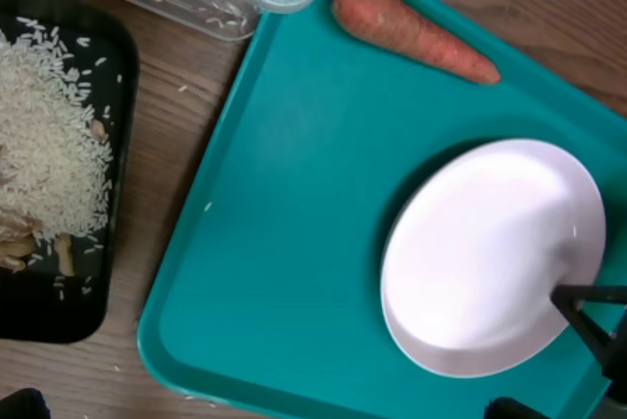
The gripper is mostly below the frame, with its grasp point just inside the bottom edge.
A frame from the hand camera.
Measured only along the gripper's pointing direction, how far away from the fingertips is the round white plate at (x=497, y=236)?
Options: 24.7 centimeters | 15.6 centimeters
24.7 centimeters
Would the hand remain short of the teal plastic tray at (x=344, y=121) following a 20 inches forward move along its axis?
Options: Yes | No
No
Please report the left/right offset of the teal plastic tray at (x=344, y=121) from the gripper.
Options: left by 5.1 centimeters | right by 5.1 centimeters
right by 5.1 centimeters
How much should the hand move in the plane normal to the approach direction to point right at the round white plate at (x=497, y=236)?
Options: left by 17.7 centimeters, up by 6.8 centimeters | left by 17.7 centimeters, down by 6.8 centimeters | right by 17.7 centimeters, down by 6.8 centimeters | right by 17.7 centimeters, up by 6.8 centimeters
right by 17.7 centimeters, down by 6.8 centimeters
